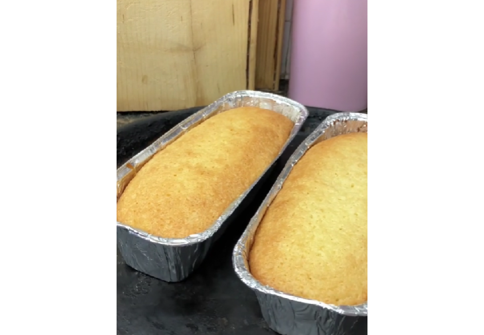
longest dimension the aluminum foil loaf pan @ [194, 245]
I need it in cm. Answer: 19.6 cm
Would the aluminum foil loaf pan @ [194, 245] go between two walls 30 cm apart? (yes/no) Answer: yes
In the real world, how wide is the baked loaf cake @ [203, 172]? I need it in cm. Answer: 8.3 cm
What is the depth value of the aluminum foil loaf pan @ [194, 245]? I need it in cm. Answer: 57.1 cm
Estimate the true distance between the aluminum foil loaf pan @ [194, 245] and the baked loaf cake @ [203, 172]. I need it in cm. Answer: 9.4 cm
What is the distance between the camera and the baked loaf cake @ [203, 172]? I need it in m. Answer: 0.641 m
